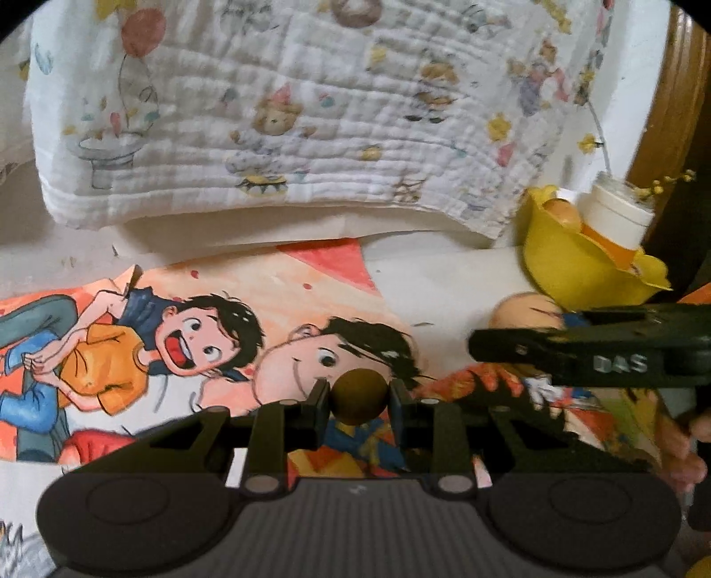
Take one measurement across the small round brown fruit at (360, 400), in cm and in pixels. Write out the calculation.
Real span ~ 2.5 cm
Opposite edges: (347, 371), (369, 420)
Span in pixels = sqrt((369 - 347)**2 + (420 - 371)**2) = 54 px
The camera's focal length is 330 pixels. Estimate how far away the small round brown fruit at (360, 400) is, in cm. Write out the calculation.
Distance from the camera = focal length * real span / span in pixels = 330 * 2.5 / 54 = 15.3 cm
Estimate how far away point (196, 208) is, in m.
0.170
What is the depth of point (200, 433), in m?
0.081
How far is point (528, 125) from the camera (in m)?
0.251
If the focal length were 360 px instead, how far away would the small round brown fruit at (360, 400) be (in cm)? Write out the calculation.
Distance from the camera = focal length * real span / span in pixels = 360 * 2.5 / 54 = 16.7 cm
